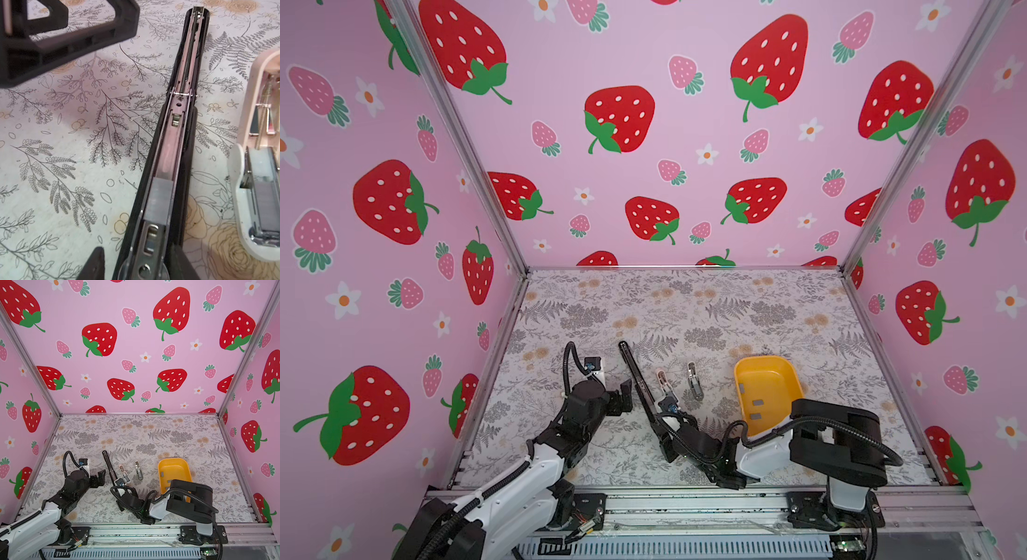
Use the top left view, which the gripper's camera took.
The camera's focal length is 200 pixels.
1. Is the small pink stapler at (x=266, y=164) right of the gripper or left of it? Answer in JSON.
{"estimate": "right"}
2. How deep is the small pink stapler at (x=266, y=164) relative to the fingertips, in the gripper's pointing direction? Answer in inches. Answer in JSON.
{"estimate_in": 1.7}
